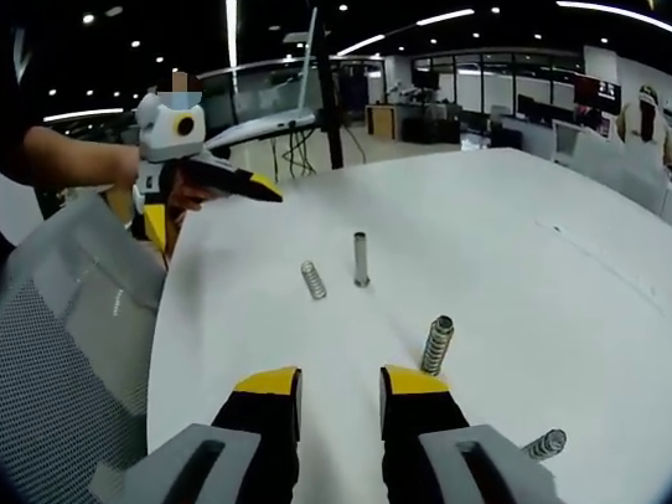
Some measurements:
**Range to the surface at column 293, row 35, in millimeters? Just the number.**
4018

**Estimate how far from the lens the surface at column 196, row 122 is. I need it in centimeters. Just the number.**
24.0

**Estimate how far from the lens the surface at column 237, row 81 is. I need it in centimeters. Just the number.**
445.0

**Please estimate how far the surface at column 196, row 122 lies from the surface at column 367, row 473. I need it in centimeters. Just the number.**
35.4

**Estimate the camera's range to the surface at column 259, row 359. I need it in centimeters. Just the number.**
20.2

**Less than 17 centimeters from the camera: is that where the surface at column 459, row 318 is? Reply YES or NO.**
NO

